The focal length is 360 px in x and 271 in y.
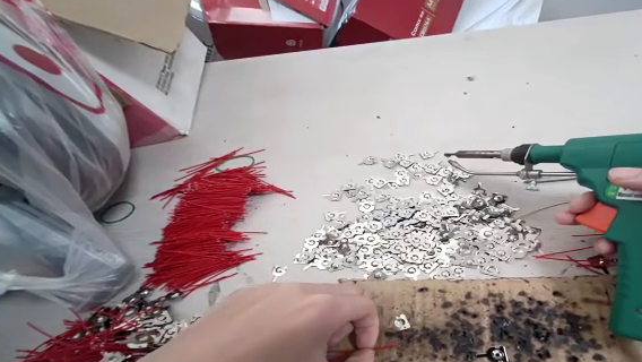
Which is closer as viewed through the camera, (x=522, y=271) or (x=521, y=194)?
(x=522, y=271)

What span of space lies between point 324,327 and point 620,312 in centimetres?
16.5

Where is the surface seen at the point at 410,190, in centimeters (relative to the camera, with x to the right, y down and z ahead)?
(7.9, 1.1, 31.5)

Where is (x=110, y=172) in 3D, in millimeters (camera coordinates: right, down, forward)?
(-161, -3, 344)

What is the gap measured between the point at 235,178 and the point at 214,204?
0.135ft

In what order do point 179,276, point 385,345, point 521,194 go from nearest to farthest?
point 385,345 → point 521,194 → point 179,276

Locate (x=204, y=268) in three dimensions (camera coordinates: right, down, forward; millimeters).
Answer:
(-96, 100, 323)

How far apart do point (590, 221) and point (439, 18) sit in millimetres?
869

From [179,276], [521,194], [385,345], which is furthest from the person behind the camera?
[179,276]

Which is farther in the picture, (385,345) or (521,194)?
(521,194)

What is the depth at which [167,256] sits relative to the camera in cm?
33.7

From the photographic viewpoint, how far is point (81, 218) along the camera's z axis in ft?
0.98

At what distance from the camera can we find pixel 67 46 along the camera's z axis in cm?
36.0

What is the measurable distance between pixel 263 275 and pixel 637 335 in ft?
0.87

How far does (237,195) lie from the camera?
35.4 cm

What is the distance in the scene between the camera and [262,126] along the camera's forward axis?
452 mm

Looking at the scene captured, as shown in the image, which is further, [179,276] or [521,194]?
[179,276]

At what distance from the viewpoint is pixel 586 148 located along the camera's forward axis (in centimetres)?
20.2

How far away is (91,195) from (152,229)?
7.2cm

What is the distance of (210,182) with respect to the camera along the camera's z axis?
376 mm

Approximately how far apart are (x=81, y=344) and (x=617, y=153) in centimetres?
40.8

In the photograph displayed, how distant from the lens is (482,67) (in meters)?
0.41

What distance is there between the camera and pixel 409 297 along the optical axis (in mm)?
236
